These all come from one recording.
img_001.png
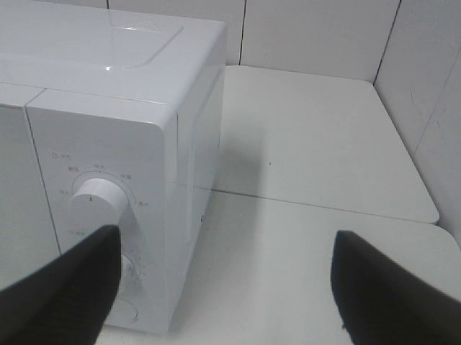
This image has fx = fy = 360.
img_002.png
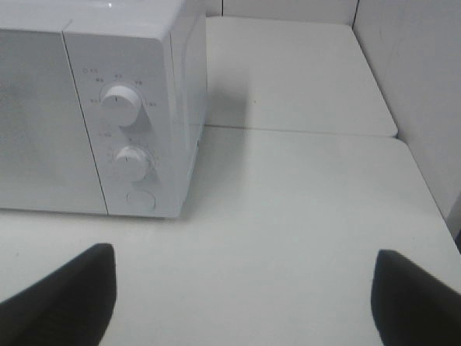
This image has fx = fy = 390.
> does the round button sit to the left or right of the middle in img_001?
left
